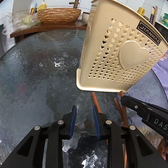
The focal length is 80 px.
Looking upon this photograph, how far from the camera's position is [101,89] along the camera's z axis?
0.531ft

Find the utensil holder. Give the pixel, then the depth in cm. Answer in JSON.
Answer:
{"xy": [119, 57], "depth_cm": 9.5}

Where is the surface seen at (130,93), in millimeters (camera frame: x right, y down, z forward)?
(124, 26, 185)

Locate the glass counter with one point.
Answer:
(33, 80)

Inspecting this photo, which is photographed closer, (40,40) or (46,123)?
(46,123)

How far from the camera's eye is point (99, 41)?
7.8cm

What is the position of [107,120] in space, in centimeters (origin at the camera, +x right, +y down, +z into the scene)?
(2.5, 3.9, 7.8)

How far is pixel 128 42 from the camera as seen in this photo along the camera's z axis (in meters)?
0.074

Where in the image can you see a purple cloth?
(166, 72)

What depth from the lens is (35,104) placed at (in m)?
0.121

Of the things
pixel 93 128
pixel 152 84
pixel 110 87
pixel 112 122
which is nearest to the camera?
pixel 112 122

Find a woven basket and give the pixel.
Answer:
(59,15)

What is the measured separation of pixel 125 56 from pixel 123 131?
9.2cm

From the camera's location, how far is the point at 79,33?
0.382 metres

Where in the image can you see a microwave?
[165,33]

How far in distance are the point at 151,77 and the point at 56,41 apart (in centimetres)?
47.8

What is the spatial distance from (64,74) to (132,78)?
0.147m

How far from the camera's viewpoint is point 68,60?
0.210 metres

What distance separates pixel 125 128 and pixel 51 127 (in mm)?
75

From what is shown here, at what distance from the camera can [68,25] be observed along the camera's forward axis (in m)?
0.451

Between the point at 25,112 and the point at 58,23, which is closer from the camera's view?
the point at 25,112

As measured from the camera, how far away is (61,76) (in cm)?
17.1
